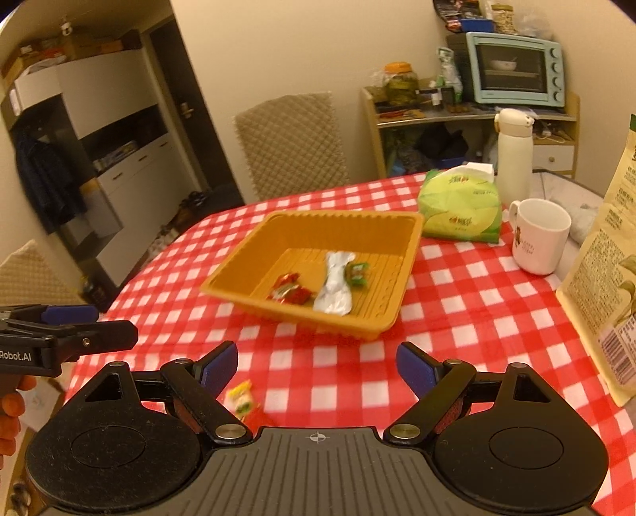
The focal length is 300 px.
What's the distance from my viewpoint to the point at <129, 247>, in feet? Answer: about 6.9 ft
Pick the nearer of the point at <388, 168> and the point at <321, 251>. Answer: the point at <321, 251>
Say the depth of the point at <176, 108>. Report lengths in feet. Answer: about 8.6 ft
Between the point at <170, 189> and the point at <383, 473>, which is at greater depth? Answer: the point at <170, 189>
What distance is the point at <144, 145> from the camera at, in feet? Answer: about 7.8 ft
